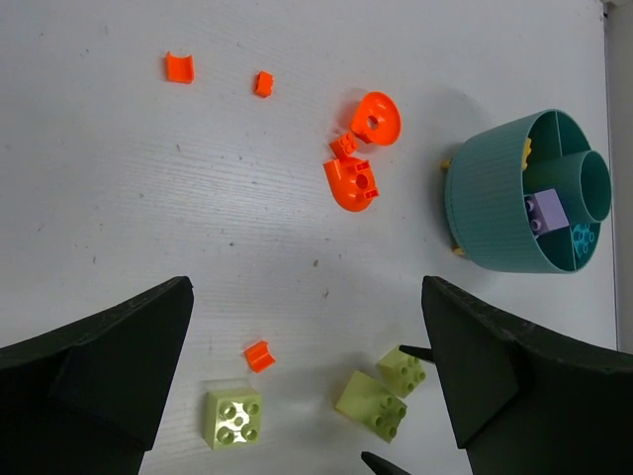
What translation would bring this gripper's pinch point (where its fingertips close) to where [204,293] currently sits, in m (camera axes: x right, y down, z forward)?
(-0.071, 0.017, 0.109)

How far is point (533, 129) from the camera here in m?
0.357

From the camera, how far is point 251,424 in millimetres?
251

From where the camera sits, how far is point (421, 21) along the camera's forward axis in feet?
1.306

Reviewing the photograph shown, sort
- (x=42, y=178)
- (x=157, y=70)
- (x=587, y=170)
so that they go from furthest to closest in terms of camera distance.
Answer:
(x=587, y=170) > (x=157, y=70) > (x=42, y=178)

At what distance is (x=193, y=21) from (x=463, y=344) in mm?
274

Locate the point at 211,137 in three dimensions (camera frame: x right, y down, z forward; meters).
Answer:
(-0.075, -0.074, 0.268)

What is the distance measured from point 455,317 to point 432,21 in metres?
0.399

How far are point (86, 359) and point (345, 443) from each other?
0.908 feet

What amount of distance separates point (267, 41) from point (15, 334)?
25.6 cm

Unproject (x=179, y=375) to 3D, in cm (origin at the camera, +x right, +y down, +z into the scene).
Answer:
(-9.0, 8.5, 24.7)

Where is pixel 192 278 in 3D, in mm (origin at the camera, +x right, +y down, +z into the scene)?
(-84, 23, 255)

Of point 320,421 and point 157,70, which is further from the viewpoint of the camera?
point 320,421

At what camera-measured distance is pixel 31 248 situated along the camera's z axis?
0.209 metres

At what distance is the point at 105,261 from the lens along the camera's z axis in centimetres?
22.8

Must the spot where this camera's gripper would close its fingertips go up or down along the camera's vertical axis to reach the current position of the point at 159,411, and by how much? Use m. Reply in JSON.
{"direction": "down", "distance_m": 0.037}

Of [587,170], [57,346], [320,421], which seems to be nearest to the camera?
[57,346]

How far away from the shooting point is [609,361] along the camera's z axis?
6.5 cm

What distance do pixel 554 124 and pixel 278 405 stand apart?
0.336 meters

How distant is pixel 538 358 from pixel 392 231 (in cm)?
28.8

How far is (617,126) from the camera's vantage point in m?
0.696

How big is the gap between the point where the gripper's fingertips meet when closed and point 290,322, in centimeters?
15.0

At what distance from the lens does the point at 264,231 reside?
0.939ft

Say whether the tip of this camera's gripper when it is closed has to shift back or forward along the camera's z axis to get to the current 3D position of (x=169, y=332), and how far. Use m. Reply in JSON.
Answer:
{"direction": "back", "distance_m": 0.020}

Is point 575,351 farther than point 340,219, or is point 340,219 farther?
point 340,219

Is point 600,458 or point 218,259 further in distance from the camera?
point 218,259

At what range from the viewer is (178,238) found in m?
0.252
